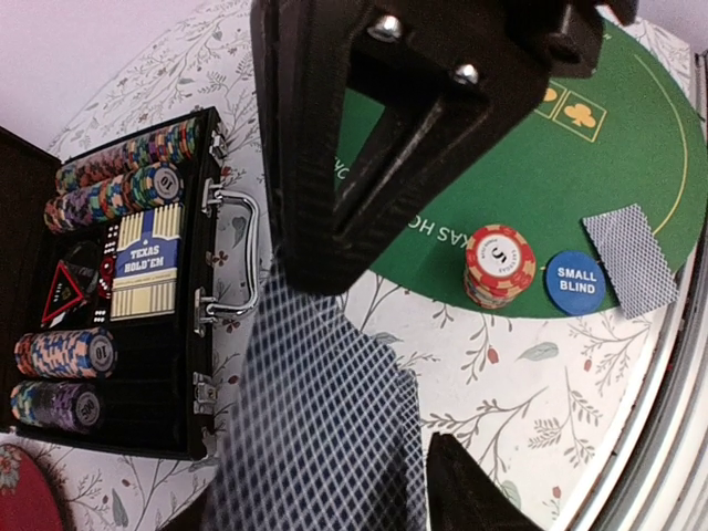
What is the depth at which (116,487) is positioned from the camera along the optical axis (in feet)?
0.729

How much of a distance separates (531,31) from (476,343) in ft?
0.669

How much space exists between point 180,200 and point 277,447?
29.1 centimetres

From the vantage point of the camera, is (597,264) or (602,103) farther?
(602,103)

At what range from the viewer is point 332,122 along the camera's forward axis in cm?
7.0

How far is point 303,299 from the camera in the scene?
0.310ft

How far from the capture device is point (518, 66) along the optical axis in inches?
2.78

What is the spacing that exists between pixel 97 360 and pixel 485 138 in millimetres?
290

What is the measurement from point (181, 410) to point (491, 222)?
0.249 meters

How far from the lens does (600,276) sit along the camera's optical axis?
0.757 feet

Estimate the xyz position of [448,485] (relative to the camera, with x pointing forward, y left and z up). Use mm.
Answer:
(73, -22, -51)

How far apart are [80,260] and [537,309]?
15.42 inches

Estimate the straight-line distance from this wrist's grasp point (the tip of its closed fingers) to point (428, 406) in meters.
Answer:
0.144

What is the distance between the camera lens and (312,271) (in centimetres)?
8.8

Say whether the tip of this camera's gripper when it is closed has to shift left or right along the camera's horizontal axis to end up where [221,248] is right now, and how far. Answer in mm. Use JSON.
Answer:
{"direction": "left", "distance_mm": 104}

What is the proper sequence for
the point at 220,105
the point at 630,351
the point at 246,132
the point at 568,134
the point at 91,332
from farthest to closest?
1. the point at 220,105
2. the point at 246,132
3. the point at 568,134
4. the point at 91,332
5. the point at 630,351

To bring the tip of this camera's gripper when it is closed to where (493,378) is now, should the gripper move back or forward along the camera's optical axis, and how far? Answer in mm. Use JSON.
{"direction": "forward", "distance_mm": 129}

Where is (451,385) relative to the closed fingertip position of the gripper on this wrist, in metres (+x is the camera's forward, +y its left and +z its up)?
(0.132, -0.064, -0.028)

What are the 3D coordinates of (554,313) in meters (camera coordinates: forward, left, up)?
(0.232, -0.140, -0.036)

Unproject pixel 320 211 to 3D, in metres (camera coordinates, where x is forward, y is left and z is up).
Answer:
(0.080, 0.007, 0.010)

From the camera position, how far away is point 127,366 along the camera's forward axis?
25.3cm

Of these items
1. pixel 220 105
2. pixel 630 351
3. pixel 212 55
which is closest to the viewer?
pixel 630 351

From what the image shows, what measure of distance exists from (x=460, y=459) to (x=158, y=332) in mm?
246

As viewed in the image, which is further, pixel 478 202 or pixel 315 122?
pixel 478 202

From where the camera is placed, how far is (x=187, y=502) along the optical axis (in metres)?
0.215

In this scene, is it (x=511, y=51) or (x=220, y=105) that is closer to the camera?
(x=511, y=51)

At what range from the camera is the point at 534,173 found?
27.5cm
